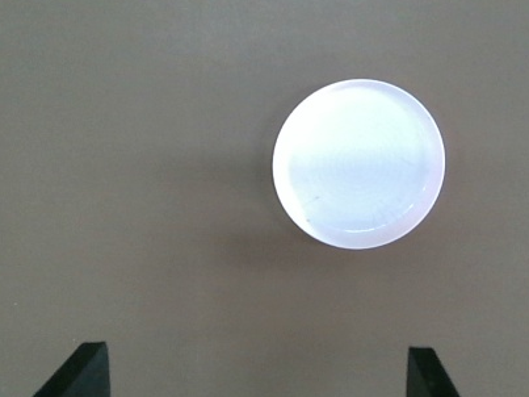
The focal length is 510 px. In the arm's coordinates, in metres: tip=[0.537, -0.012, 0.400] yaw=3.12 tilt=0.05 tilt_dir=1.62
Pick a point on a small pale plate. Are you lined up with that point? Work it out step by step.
Small pale plate: at (359, 163)
Going straight down, the gripper lands at: (281, 166)
Gap right in the image ~ 0.086 m
Gap up in the image ~ 0.002 m
Image right, in the arm's axes = (cos(yaw), sin(yaw)) = (cos(3.12), sin(3.12)) = (-1.000, 0.022)
Image up, in the arm's axes = (-sin(yaw), cos(yaw)) = (-0.022, -1.000)
Move = gap right * image right + gap up * image up = 0.086 * (-1.000, 0.022) + 0.002 * (-0.022, -1.000) = (-0.086, 0.000) m
Goal = tip + move = (0.537, -0.012) + (-0.086, 0.000) = (0.451, -0.012) m
Length of the move = sqrt((-0.086)**2 + 0.000**2) = 0.086 m
Lined up (within 0.02 m)? 0.086 >= 0.02, so no
